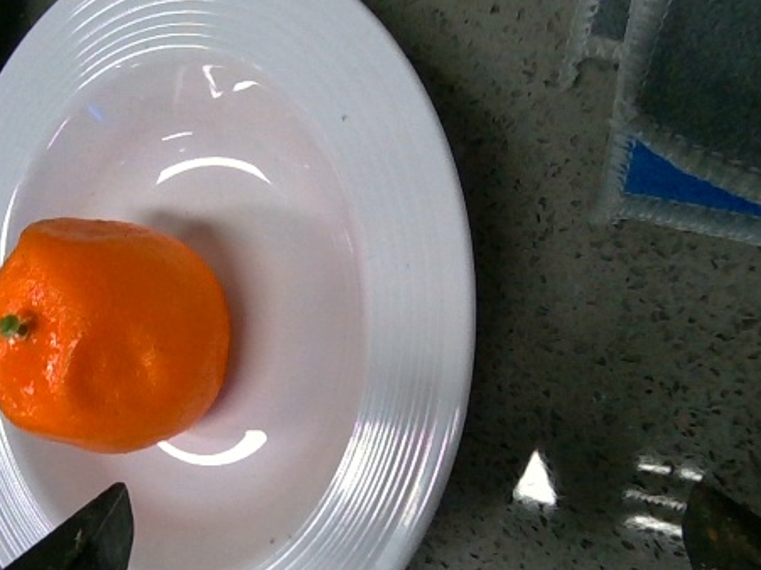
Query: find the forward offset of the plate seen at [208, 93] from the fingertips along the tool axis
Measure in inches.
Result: 5.4 in.
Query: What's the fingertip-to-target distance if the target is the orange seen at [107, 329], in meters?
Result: 0.105 m.
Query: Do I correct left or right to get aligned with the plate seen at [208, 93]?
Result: Left.
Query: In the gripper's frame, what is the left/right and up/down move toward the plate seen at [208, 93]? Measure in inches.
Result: Left: 1.9 in and up: 1.4 in.
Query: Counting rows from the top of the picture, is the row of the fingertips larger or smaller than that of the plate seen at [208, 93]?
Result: Larger.
